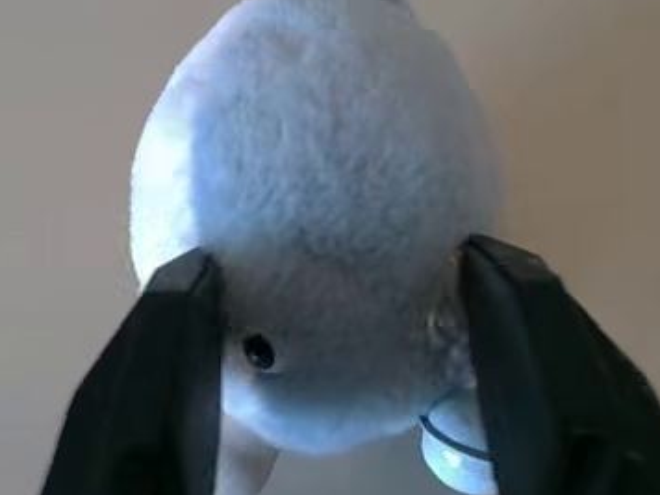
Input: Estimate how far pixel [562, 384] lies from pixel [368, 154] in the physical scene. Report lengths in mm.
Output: 47 millimeters
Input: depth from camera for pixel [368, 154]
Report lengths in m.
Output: 0.111 meters
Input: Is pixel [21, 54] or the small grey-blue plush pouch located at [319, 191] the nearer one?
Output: the small grey-blue plush pouch located at [319, 191]
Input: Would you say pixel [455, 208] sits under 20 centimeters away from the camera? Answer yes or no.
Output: yes
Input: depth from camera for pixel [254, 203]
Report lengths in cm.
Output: 11.2 centimeters
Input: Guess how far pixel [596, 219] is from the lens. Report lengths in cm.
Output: 17.7 centimeters
